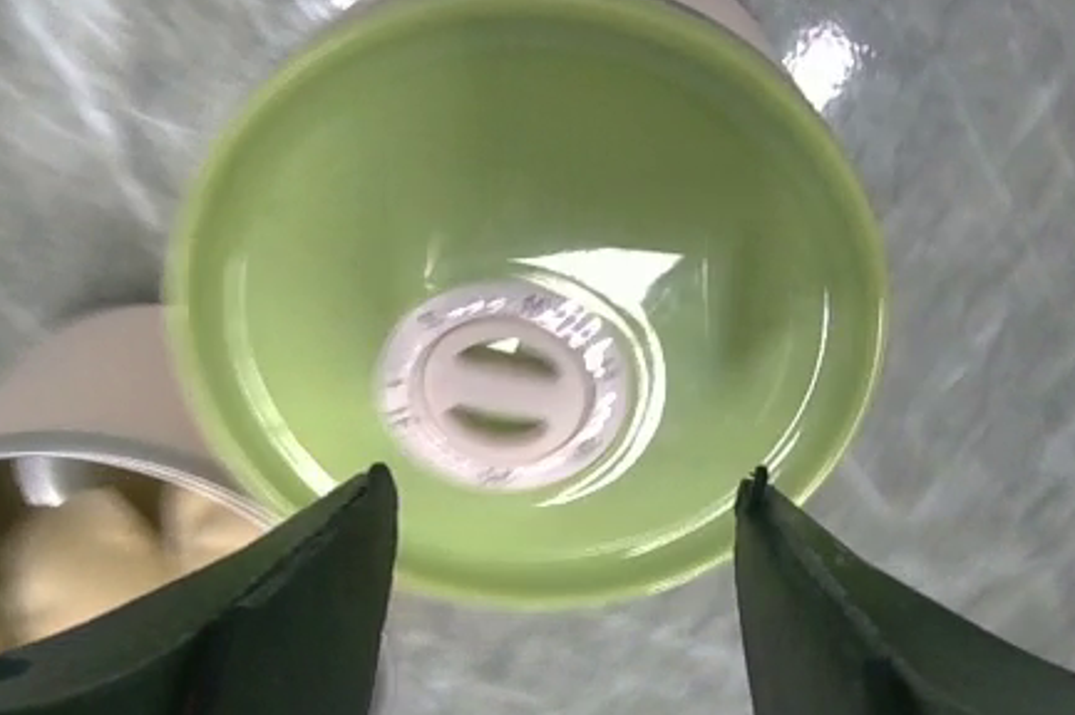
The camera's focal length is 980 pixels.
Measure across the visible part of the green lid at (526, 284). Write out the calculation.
Real span: about 11.0 cm
Edge pixels: (237, 123), (838, 458)
Span in the image = sqrt((838 - 237)^2 + (458 - 123)^2) = 688 px
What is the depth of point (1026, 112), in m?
0.210
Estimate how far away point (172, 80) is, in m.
0.207
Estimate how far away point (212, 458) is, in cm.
19.0
